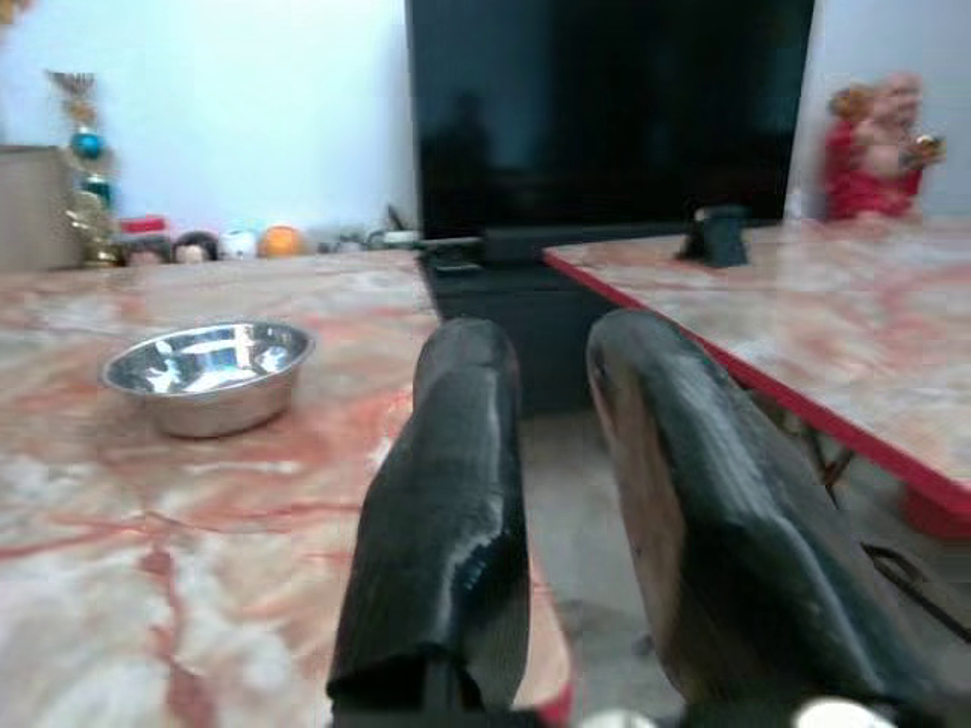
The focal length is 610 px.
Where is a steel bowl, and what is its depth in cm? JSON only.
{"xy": [207, 372], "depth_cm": 46.1}
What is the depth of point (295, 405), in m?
0.442
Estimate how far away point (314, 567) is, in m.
0.282
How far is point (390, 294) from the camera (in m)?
0.744
